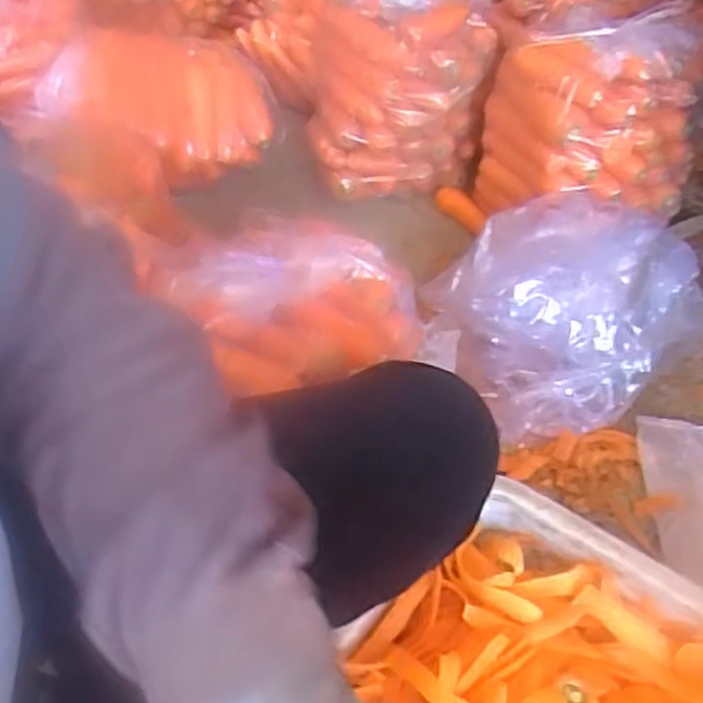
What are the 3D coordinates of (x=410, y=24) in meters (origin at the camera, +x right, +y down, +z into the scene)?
(0.081, -0.448, 1.016)

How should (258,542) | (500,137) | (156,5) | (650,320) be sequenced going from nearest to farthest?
1. (258,542)
2. (650,320)
3. (500,137)
4. (156,5)

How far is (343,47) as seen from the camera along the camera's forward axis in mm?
1081

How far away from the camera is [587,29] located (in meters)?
0.940

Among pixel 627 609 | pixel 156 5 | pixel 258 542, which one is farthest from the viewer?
pixel 156 5

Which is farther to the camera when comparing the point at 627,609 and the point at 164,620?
the point at 627,609

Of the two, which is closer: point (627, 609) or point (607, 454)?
point (627, 609)

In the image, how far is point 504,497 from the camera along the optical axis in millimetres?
553

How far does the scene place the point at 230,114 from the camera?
1.180 meters

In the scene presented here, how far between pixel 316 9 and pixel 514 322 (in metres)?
0.655

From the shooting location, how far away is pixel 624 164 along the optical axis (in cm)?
96.1

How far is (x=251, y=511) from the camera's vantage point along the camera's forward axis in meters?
0.280

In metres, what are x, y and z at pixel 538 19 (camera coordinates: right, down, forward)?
(0.260, -0.465, 1.041)

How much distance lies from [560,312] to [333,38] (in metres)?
0.537

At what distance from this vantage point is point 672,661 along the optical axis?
485 millimetres

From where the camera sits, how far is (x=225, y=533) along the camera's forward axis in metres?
0.268

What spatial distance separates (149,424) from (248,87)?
1001 mm

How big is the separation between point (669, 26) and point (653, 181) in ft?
0.638

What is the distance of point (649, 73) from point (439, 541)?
2.282 feet

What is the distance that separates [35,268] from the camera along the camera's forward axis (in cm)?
29.5

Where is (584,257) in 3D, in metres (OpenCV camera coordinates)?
(0.284, -0.115, 0.922)

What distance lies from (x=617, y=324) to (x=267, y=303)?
15.55 inches
